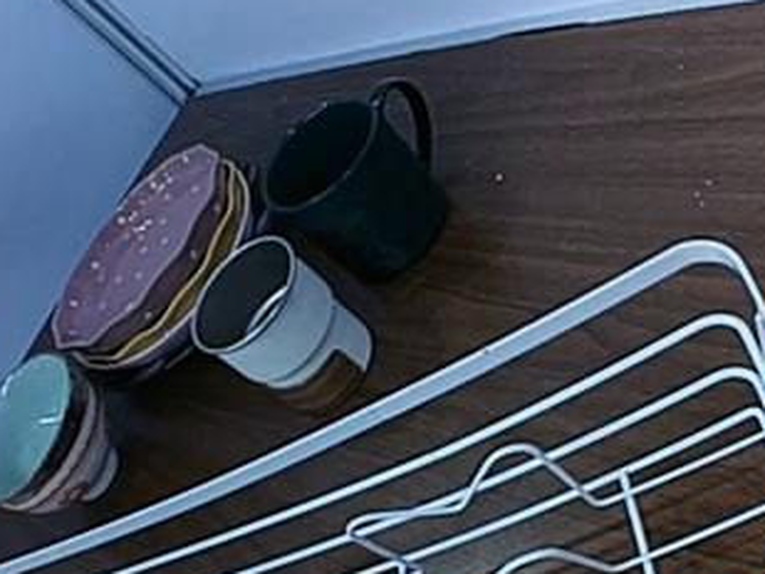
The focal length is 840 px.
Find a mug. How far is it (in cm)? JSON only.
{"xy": [350, 186], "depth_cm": 47.4}
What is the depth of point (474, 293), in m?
0.47
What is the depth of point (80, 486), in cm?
56.2
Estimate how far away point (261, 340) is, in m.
0.45
